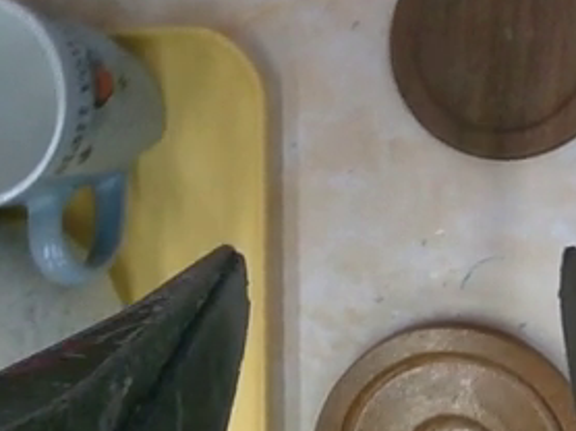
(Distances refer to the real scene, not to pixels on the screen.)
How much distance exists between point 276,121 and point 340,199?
0.042 metres

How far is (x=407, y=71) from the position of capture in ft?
1.013

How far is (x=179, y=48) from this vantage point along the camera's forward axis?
34.3cm

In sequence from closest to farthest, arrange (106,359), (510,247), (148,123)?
(106,359) < (510,247) < (148,123)

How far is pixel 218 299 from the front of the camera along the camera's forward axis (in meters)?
0.124

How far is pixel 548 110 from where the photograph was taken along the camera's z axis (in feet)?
0.955

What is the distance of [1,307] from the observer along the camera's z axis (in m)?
0.287

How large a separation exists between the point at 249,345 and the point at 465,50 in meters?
0.146

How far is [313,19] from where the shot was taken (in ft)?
1.071

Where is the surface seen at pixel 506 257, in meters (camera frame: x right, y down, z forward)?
(0.084, 0.017, 0.306)

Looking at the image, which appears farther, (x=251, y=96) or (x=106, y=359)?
(x=251, y=96)

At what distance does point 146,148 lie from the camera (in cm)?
33.4

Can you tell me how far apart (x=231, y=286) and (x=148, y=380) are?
0.039 metres

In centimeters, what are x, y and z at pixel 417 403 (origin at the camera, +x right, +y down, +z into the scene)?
(5.0, 7.2, 31.5)

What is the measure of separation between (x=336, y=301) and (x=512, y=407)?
80 millimetres

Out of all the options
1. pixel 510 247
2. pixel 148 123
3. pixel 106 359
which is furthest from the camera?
pixel 148 123

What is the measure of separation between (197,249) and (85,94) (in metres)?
0.094

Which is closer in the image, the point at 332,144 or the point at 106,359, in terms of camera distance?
the point at 106,359

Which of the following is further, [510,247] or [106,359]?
[510,247]

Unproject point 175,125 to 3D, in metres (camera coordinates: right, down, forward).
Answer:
(-0.046, -0.038, 0.347)

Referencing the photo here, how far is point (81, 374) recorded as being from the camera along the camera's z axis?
0.305 ft

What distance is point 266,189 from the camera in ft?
1.098
